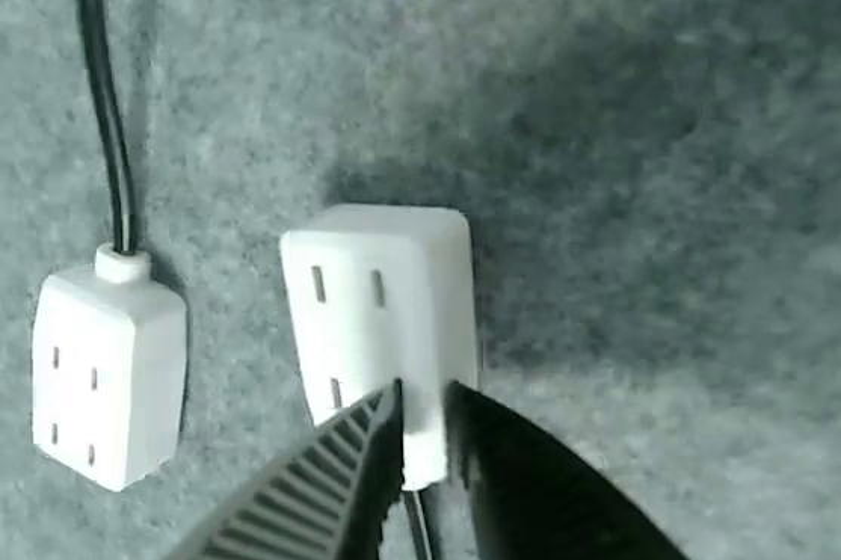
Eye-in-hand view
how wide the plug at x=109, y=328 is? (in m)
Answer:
approx. 0.043 meters
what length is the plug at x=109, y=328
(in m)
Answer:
approx. 0.071 meters
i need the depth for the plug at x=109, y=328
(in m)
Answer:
approx. 0.178 meters
